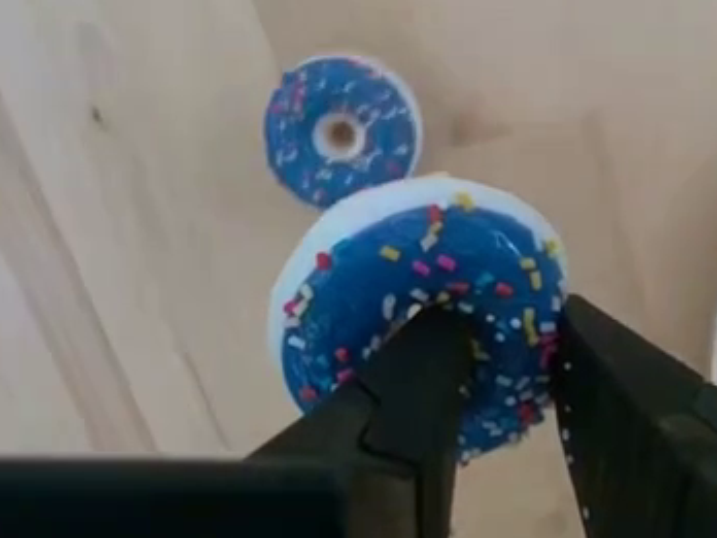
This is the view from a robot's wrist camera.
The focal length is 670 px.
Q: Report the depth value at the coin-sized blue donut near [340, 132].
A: Estimated at 20.0 cm.
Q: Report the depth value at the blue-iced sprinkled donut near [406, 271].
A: Estimated at 9.6 cm.
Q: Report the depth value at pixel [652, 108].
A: Estimated at 19.7 cm.
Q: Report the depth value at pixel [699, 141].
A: Estimated at 19.7 cm.
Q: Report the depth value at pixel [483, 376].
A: Estimated at 9.9 cm.
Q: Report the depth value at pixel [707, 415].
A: Estimated at 6.4 cm.
